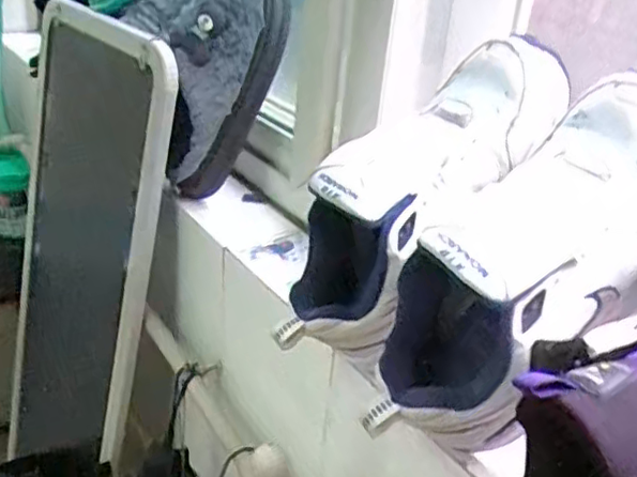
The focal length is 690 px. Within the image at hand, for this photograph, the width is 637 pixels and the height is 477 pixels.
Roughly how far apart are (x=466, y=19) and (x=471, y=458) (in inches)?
14.37

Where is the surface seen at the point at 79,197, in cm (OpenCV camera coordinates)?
(-42.3, -7.3, 122.4)

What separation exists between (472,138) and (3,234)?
1039mm

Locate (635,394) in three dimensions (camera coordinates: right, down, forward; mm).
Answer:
(143, 70, 306)

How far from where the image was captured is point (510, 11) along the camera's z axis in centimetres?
56.1

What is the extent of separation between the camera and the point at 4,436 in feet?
5.719

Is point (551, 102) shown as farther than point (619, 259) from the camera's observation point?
Yes

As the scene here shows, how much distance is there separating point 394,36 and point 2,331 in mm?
1251

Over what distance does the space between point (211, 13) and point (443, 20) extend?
0.227 m

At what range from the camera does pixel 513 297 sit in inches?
14.31

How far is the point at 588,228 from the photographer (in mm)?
386

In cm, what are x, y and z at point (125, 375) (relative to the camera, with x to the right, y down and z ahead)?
(-24.1, 17.2, 86.3)

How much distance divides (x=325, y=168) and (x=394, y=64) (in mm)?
208

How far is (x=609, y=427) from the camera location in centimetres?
30.4

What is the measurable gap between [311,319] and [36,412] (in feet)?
4.822

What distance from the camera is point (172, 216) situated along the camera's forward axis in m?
0.808

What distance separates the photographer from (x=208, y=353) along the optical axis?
32.19 inches

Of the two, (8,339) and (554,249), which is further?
(8,339)

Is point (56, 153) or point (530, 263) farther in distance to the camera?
point (56, 153)

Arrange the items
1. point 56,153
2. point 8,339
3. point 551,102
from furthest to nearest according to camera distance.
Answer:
point 8,339, point 56,153, point 551,102

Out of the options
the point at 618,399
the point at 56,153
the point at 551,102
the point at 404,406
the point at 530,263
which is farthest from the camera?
the point at 56,153

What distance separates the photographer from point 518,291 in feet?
1.199

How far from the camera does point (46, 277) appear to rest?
55.01 inches
